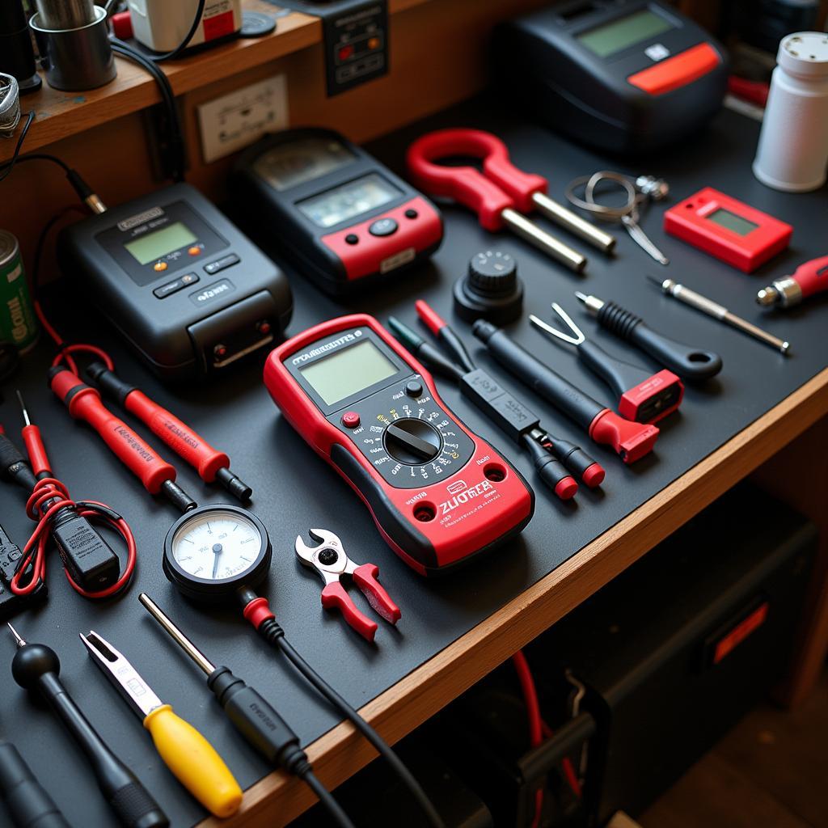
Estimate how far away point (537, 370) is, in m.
0.97
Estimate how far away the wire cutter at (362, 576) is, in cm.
80.7
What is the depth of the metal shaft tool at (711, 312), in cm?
105.5
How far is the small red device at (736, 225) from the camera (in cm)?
114.2
